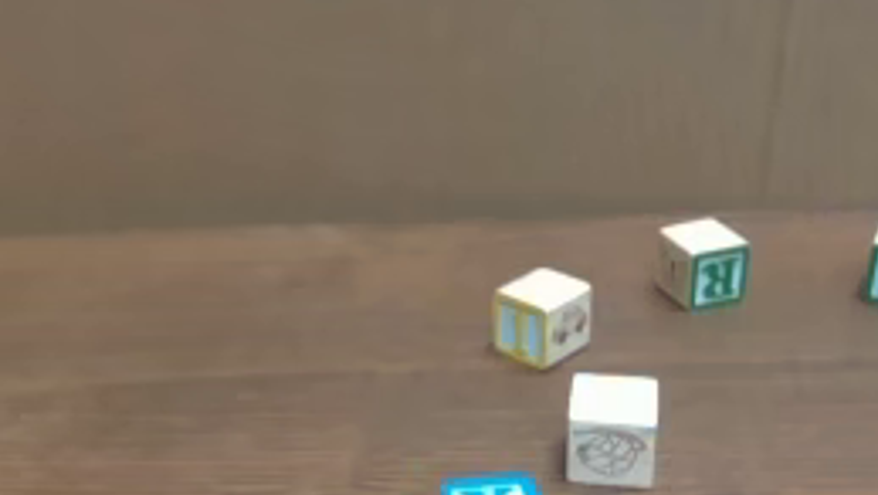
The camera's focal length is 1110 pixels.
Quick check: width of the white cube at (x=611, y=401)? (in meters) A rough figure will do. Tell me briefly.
The white cube at (x=611, y=401) is roughly 0.03 meters across.
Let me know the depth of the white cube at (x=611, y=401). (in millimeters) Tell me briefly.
Along the camera's viewing axis, the white cube at (x=611, y=401) is 387 millimeters out.
